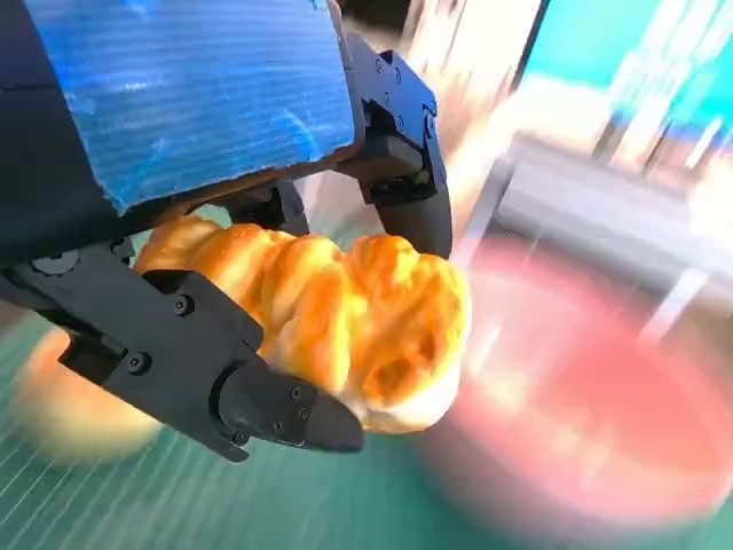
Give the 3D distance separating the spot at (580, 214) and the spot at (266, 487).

89.9 cm.

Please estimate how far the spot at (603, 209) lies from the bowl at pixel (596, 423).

75.7 cm.

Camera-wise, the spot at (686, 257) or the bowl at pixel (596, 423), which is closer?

The bowl at pixel (596, 423).

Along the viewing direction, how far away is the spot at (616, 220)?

92.0 cm.

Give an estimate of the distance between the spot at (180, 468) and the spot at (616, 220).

94.5 cm.

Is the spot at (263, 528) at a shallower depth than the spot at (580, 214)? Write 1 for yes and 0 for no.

1

